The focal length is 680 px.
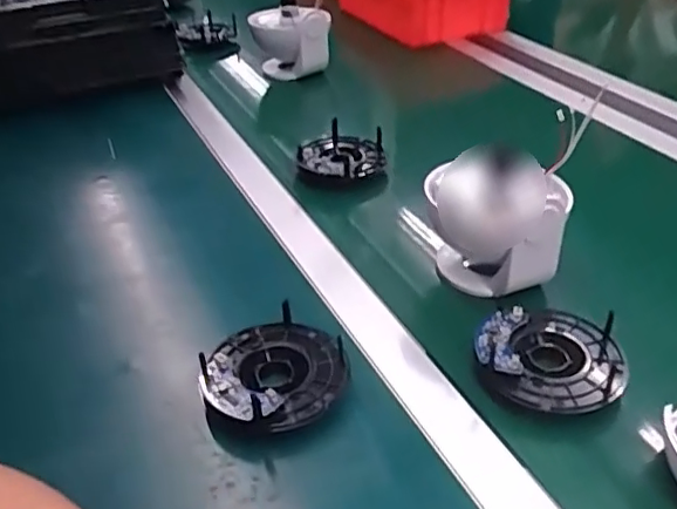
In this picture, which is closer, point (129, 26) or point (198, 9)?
point (129, 26)

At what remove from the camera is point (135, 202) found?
2.562ft

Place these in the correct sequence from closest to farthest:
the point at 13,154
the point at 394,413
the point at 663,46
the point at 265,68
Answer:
the point at 394,413 < the point at 13,154 < the point at 265,68 < the point at 663,46

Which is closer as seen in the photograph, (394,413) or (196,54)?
(394,413)

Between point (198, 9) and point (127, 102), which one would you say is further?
point (198, 9)

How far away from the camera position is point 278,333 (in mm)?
505

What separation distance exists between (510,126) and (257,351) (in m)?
0.60

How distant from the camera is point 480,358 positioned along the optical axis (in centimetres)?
47.4

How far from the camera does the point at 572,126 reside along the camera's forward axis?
0.56m

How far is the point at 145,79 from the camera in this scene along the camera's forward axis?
0.93m

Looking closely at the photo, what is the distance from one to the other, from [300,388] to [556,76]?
0.69 meters

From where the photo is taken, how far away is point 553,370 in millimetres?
471

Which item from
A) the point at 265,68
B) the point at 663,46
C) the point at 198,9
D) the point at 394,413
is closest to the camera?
the point at 394,413

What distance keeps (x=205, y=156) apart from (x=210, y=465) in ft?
1.48

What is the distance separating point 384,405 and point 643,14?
4.675 ft

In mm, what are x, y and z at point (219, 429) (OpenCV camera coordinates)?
(-78, 115, 445)

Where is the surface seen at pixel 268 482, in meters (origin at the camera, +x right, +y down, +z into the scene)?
(-0.044, 0.143, 0.423)

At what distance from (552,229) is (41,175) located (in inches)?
24.96

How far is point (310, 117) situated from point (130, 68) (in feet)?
0.85

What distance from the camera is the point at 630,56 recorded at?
163.8 centimetres

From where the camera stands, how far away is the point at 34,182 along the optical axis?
84.7cm

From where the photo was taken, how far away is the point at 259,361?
1.583ft

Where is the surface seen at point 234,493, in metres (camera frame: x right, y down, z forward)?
(-0.064, 0.146, 0.415)
